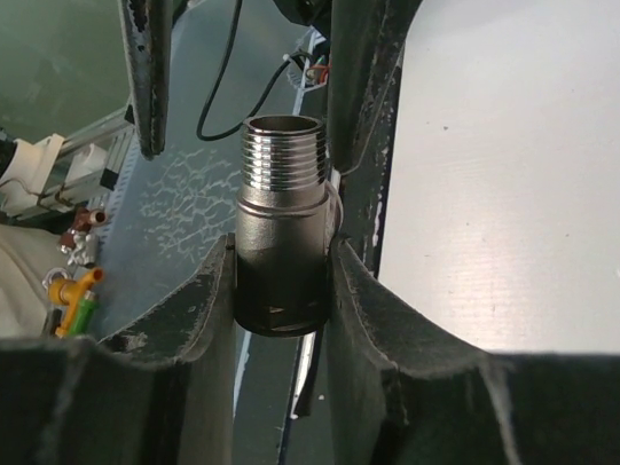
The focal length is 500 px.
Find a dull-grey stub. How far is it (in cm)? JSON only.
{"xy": [282, 225], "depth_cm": 11.1}
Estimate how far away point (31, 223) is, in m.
1.039
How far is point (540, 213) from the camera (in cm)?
32.1
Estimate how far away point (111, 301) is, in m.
0.634
